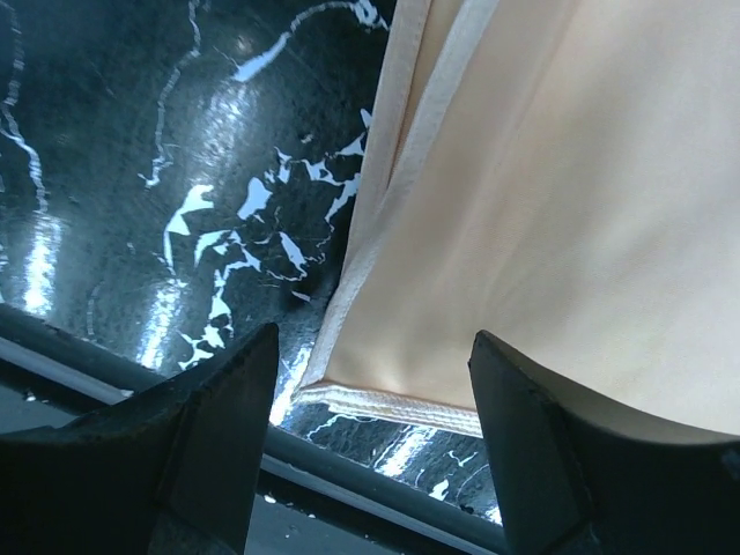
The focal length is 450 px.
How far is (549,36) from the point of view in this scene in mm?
110

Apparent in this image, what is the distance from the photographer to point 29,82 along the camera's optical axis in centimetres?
12.8

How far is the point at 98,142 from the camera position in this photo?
0.135 m

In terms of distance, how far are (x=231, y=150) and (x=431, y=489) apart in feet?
0.516

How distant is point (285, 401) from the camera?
0.179m

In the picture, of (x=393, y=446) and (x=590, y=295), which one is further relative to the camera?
(x=393, y=446)

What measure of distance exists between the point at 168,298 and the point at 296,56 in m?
0.094

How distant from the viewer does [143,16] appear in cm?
11.7

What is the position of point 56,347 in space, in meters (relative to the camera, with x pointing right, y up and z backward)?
(-0.129, -0.026, -0.181)

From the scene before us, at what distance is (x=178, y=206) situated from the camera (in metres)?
0.142

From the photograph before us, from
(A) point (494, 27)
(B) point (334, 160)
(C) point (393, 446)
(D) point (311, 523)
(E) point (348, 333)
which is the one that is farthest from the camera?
(D) point (311, 523)

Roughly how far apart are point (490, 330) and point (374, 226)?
0.180ft

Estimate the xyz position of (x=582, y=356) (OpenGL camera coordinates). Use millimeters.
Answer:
(71, -25, -154)

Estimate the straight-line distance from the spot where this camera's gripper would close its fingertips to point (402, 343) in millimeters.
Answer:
14

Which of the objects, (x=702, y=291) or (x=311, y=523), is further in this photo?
(x=311, y=523)

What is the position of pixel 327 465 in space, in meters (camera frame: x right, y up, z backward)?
(-0.020, -0.080, -0.196)

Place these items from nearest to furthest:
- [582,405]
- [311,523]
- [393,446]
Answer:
1. [582,405]
2. [393,446]
3. [311,523]

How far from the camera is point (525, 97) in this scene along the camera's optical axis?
0.117m

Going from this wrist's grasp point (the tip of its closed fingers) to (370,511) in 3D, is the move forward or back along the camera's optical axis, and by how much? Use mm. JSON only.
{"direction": "forward", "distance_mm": 64}

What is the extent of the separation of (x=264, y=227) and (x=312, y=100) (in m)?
0.042

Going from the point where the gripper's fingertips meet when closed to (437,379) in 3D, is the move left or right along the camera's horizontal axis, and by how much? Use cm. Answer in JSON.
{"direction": "right", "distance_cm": 2.5}

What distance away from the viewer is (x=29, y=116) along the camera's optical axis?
133mm

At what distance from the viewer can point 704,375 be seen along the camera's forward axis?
5.99 inches

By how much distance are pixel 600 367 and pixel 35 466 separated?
15.7 centimetres

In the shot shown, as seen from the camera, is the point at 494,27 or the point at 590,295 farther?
the point at 590,295

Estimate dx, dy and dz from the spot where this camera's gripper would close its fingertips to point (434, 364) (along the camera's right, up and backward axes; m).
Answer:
(0.023, -0.010, -0.012)

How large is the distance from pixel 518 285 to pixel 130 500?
0.117 m
